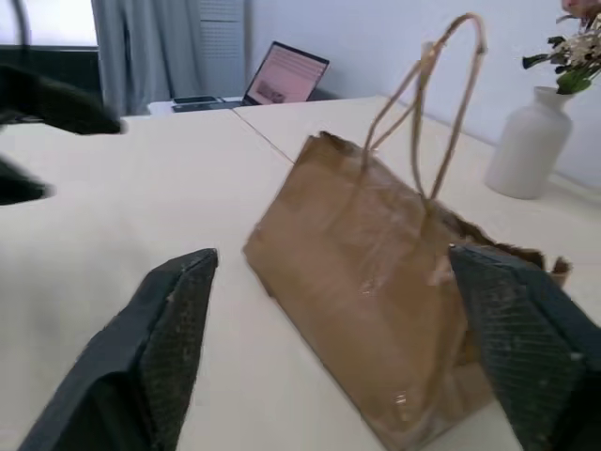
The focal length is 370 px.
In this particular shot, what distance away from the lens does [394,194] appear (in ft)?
0.805

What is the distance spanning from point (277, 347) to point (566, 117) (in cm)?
48.9

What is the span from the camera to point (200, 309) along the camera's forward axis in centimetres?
8.6

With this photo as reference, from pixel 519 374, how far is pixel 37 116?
272mm

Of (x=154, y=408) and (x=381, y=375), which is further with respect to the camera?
(x=381, y=375)

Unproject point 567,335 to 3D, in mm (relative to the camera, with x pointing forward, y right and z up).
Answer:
(61, 46, -19)

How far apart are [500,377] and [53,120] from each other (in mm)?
262

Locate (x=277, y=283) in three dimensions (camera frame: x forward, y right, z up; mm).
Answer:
(301, -13, -49)

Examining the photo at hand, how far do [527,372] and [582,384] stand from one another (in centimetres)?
1.2

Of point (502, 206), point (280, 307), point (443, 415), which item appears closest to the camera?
point (443, 415)

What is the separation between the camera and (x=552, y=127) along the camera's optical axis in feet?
1.587

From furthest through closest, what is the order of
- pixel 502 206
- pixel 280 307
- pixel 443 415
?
pixel 502 206 > pixel 280 307 > pixel 443 415

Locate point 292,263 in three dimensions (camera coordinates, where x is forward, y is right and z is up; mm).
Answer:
(290, -1, -32)

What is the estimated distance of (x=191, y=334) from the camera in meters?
0.079

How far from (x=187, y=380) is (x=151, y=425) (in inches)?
0.59

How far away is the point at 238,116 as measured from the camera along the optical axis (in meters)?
0.712

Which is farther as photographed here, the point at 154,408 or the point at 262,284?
the point at 262,284

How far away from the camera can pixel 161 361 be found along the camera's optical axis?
64mm

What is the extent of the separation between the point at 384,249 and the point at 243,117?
546mm

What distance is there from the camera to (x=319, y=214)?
0.291 m

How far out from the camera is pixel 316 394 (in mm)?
247

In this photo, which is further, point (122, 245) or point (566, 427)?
point (122, 245)

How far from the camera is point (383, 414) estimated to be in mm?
217
